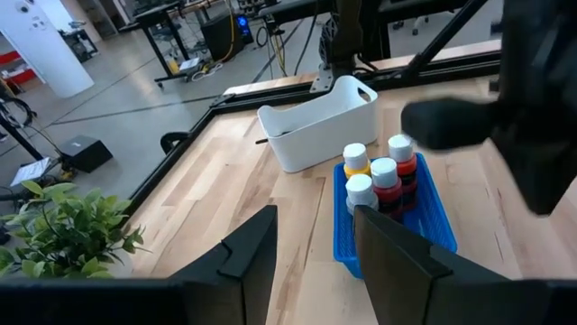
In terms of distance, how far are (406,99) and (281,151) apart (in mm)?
299

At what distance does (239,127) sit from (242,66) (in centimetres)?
386.4

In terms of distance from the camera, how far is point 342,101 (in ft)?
1.941

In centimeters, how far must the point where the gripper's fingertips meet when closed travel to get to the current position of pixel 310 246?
28.3

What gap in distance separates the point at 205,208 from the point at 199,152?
206 mm

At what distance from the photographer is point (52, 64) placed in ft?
15.021

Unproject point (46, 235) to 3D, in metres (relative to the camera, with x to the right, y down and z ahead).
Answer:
(-0.292, 0.083, 0.344)

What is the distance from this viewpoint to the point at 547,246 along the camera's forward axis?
0.295m

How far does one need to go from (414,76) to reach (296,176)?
0.353m

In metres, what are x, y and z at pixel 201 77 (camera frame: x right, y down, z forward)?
(-1.368, -1.343, 4.439)

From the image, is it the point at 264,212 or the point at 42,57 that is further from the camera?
the point at 42,57

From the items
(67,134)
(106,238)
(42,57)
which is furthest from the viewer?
(42,57)

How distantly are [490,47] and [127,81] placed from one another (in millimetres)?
5784

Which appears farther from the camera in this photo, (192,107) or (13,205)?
(192,107)

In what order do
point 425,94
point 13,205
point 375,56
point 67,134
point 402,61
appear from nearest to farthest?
point 425,94, point 402,61, point 375,56, point 13,205, point 67,134

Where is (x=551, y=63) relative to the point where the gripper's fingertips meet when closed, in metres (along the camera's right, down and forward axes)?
(0.142, -0.078, 0.059)

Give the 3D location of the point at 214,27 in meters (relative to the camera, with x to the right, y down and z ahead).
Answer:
(-1.207, -2.155, 4.544)

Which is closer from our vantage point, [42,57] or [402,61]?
[402,61]

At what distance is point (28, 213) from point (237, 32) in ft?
16.778

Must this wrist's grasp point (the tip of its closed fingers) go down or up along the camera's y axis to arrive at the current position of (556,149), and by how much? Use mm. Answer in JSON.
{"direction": "up", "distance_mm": 30}

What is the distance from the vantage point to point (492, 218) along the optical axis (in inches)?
13.26

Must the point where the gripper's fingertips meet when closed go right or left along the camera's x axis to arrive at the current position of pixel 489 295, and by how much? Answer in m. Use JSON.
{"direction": "right", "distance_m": 0.020}

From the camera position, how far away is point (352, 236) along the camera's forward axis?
1.069 feet

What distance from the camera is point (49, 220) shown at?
34.6 cm

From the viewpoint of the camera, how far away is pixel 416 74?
0.622 metres

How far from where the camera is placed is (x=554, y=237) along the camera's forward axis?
0.985 ft

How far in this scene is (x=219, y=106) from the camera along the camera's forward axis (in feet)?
2.657
